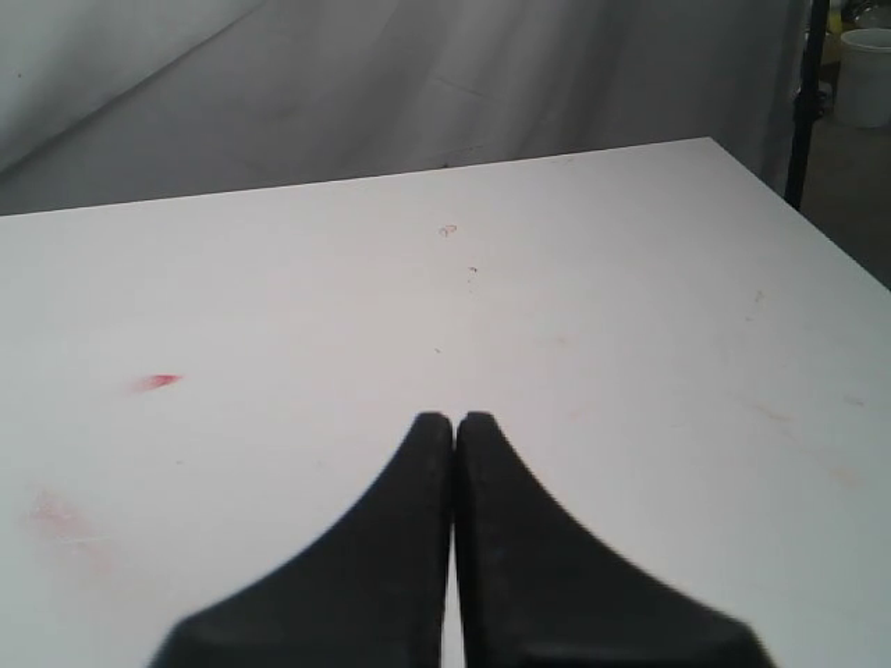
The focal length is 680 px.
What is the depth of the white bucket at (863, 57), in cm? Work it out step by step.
True span ≈ 36.6 cm
Edge pixels: (862, 29), (862, 127)
Span in pixels = 127 - 29 = 98 px
Distance = focal length · true span / span in pixels = 680 · 36.6 / 98 = 254.0 cm
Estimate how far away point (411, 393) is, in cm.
40.7
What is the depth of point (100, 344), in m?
0.473
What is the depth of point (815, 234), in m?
0.518
